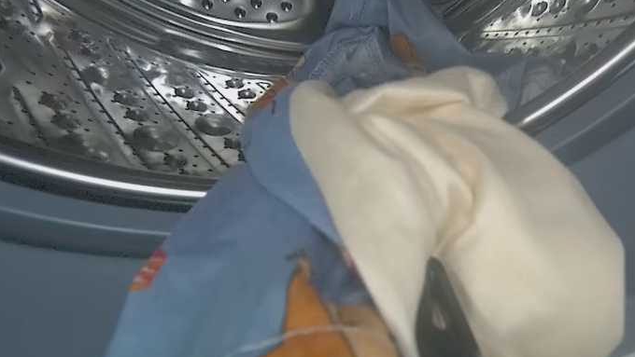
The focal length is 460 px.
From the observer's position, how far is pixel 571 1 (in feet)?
1.064

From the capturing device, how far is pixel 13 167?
0.513 ft

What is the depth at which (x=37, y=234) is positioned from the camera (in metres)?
0.144

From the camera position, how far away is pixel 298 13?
1.283 ft

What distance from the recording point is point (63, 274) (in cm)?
13.4

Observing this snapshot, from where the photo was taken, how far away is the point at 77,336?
0.123 m

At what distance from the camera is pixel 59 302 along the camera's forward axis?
128 millimetres

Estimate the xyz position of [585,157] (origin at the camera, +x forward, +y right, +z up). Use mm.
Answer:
(120, 76, 6)

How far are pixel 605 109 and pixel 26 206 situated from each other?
6.58 inches

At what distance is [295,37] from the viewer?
404 millimetres

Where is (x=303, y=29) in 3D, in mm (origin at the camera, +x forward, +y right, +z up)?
(400, -11, 125)
